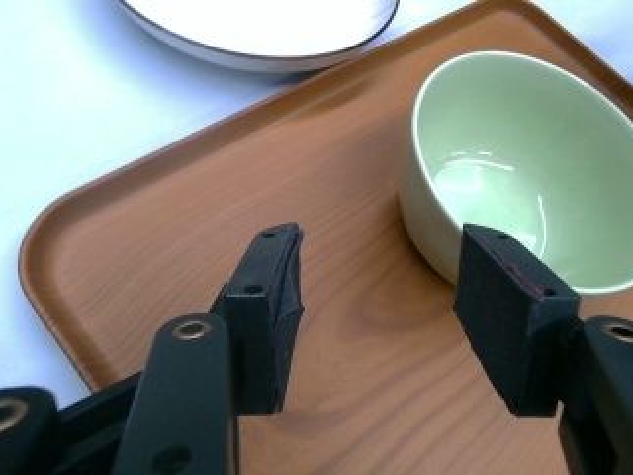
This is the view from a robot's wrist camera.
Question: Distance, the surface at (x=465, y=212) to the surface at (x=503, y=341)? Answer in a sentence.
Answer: I'd say 0.156 m.

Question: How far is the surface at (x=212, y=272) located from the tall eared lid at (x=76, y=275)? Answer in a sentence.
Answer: I can't see the tall eared lid here.

